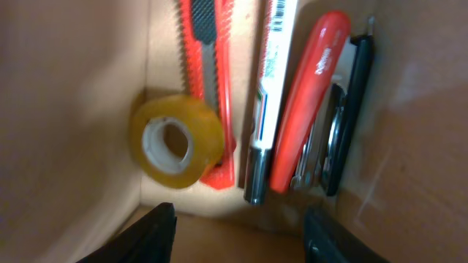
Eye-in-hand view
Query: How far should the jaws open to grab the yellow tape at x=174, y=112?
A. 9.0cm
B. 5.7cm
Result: B
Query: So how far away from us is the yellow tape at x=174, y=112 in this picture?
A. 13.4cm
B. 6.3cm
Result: A
